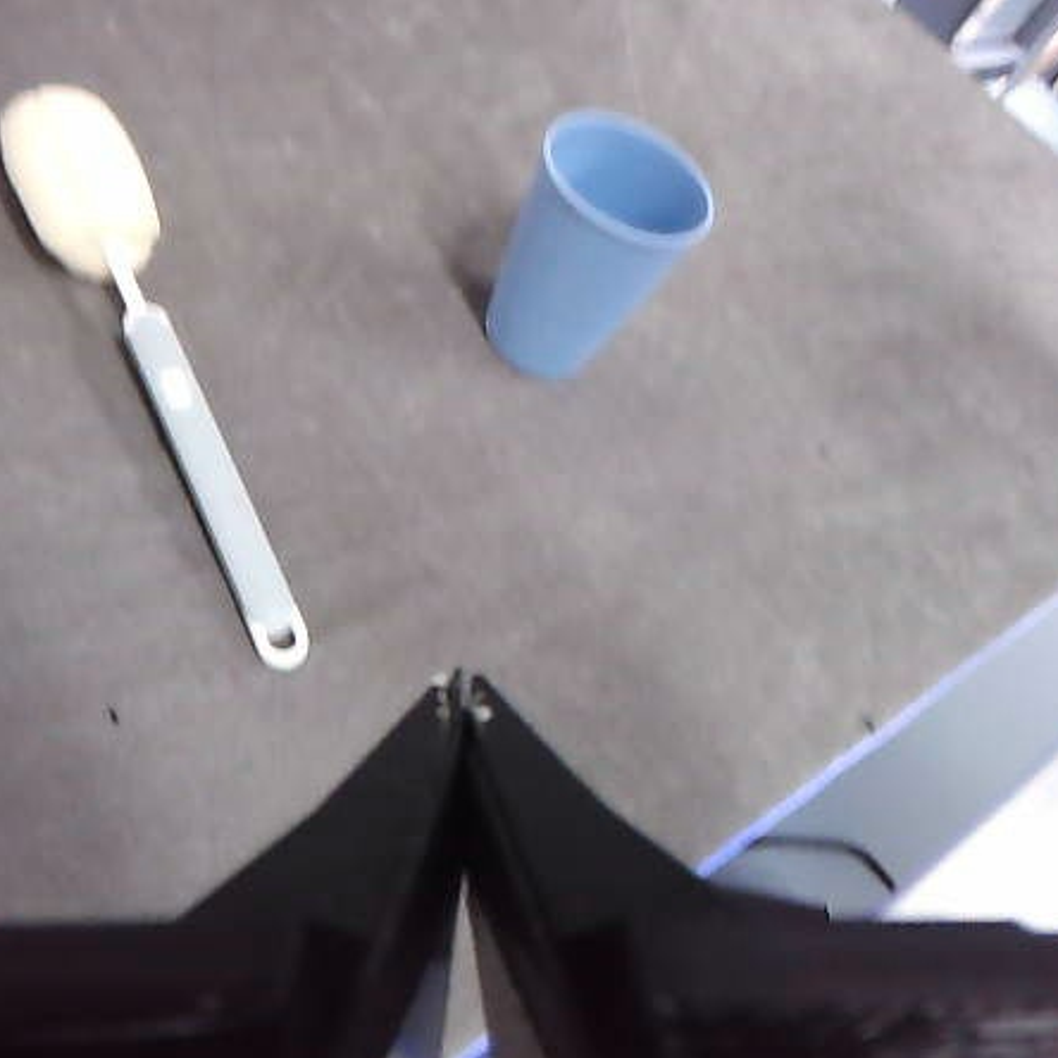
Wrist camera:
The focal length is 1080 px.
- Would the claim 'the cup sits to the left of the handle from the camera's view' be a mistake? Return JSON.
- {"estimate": "yes"}
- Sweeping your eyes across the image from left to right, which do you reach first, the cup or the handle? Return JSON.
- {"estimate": "the handle"}
